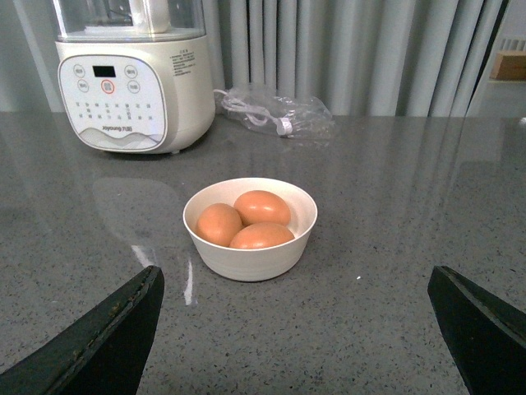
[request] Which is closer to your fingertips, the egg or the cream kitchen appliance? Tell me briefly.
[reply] The egg.
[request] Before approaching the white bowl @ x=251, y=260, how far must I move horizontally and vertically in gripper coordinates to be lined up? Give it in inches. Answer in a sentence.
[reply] The gripper should go 0.7 inches left and 3.7 inches down.
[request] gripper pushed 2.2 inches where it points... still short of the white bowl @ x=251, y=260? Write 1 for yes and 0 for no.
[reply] 1
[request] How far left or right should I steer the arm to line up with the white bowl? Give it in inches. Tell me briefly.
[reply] Roughly 0.7 inches left for the white bowl.
